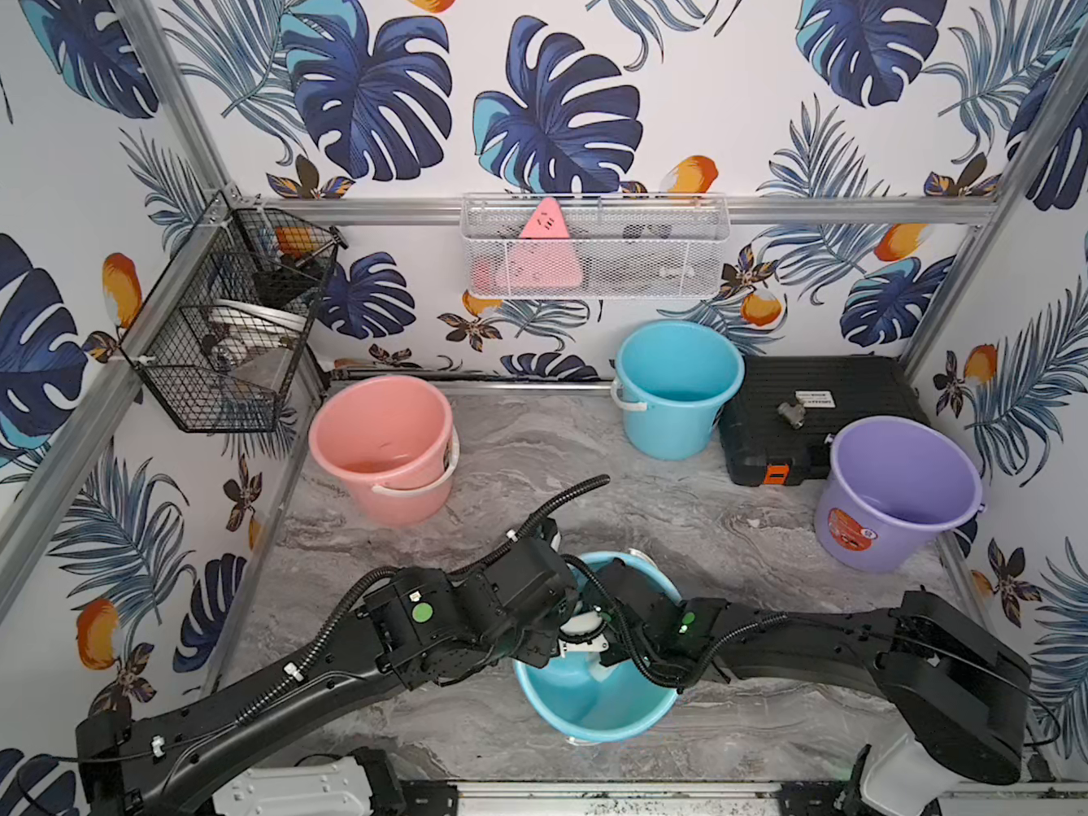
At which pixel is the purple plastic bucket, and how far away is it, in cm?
(892, 485), 88.2 cm
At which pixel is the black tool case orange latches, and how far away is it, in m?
(777, 425), 1.082 m
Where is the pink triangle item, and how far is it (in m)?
(544, 250), 0.939 m
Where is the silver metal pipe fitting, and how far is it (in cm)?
(795, 414), 107.7 cm
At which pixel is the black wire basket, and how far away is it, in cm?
(222, 342), 84.6 cm
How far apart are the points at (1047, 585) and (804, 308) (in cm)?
58.1
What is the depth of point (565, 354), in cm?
122.4
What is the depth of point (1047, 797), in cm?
78.4
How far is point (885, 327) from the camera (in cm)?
116.4
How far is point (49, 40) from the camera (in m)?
0.641
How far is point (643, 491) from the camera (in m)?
1.088
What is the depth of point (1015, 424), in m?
0.928
